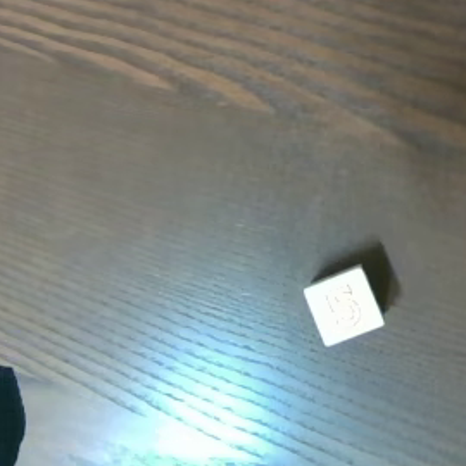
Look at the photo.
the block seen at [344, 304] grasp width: 0.029 metres.
